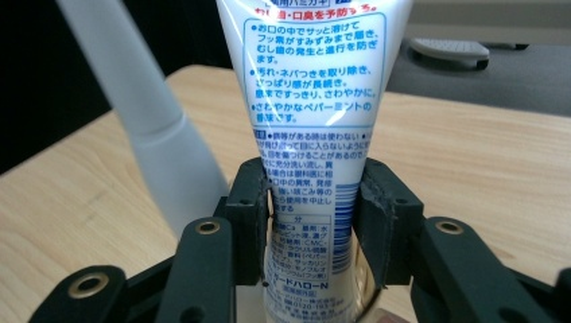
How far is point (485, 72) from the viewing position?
141.3 cm

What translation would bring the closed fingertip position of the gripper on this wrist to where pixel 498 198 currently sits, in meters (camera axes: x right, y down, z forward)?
(0.157, 0.022, 0.113)

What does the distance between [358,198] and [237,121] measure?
291 mm

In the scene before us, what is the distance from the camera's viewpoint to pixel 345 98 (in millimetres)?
79

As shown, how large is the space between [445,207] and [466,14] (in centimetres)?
108.7

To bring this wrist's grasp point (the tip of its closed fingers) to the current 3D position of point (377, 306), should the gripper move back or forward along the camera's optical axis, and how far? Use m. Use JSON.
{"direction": "forward", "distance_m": 0.066}

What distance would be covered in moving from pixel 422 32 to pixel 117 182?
3.907 feet

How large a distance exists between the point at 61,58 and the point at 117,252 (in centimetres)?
83.7

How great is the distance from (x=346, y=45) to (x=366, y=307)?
6.26 inches

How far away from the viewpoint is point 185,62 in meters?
1.30

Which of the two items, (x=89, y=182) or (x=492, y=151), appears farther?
(x=89, y=182)

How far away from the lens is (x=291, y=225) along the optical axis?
0.09 meters

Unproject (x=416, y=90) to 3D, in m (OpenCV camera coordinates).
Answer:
(0.624, -0.334, 1.381)

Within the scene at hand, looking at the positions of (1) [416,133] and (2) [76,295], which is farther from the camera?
(1) [416,133]

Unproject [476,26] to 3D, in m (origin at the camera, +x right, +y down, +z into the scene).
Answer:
(0.670, -0.474, 1.019)

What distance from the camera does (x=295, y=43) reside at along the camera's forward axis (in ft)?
0.26

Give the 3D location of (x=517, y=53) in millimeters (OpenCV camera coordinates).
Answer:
(1211, -563, 1511)

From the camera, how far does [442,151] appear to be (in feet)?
0.89

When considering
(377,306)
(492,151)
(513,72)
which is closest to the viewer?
(377,306)

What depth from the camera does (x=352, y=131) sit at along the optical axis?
0.08 m

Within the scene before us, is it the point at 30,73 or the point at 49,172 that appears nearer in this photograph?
the point at 49,172

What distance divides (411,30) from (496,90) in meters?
0.51

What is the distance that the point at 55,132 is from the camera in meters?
0.87

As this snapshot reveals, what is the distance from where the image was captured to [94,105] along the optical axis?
0.92 meters

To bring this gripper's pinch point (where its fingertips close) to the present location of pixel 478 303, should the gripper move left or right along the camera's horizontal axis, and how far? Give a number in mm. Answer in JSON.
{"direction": "right", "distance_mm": 23}

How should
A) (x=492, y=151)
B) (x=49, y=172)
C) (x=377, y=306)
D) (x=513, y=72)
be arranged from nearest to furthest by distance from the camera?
(x=377, y=306) < (x=492, y=151) < (x=49, y=172) < (x=513, y=72)

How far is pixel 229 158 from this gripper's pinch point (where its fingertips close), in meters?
0.21
